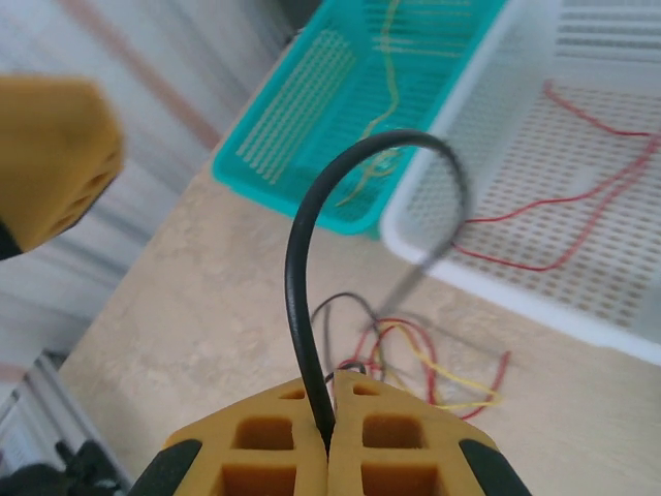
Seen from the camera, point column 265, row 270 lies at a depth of 22.1 inches.
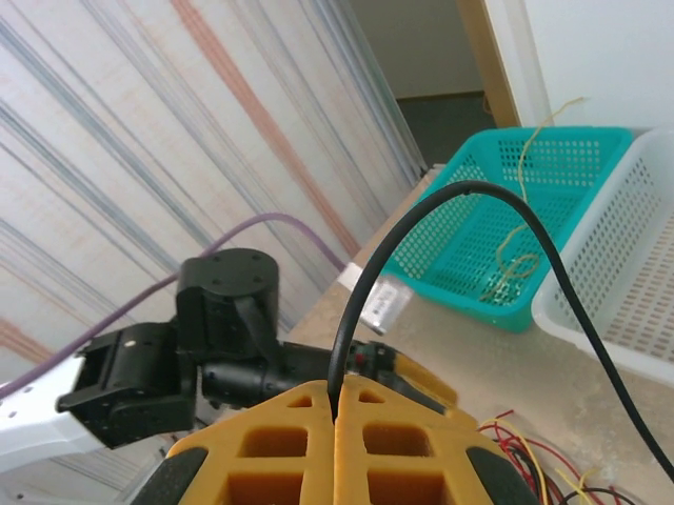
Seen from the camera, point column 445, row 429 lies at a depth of 2.7 inches.
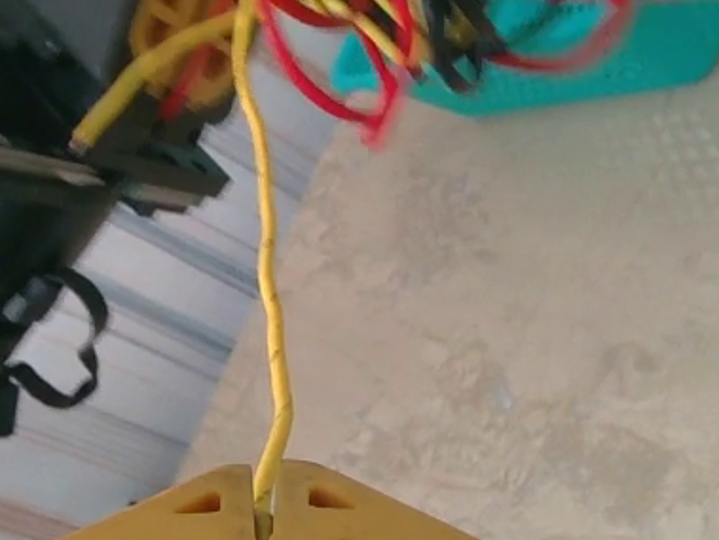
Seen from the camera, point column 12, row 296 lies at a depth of 8.6 inches.
